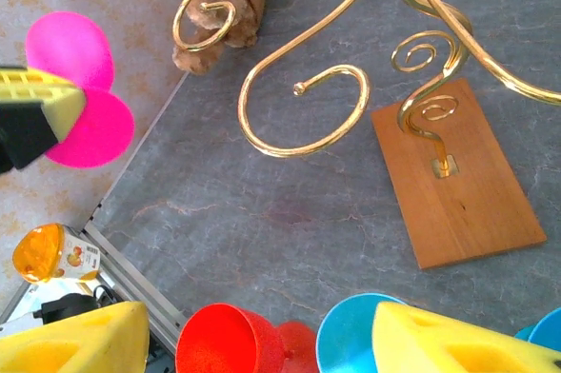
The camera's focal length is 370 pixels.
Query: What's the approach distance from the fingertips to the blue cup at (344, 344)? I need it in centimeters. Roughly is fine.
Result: About 15 centimeters.
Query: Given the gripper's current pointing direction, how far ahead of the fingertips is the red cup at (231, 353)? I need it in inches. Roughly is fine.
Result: That'd be 7 inches.
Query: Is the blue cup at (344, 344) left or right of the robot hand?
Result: Right, no doubt.
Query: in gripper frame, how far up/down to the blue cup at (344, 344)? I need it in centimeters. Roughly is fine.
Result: Go 18 centimeters down.
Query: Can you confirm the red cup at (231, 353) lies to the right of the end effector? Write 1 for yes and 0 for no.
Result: 0
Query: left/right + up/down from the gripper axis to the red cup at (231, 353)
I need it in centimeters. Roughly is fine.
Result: It's 3 centimeters left and 24 centimeters down in the gripper's frame.
